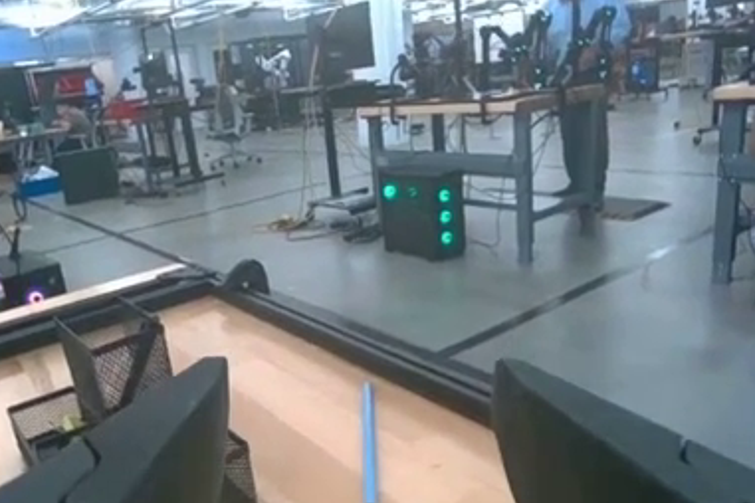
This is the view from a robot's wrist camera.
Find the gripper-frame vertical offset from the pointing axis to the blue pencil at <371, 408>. Down: 208 mm.
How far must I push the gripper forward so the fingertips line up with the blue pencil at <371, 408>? Approx. 339 mm.
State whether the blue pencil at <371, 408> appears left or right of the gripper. Right.
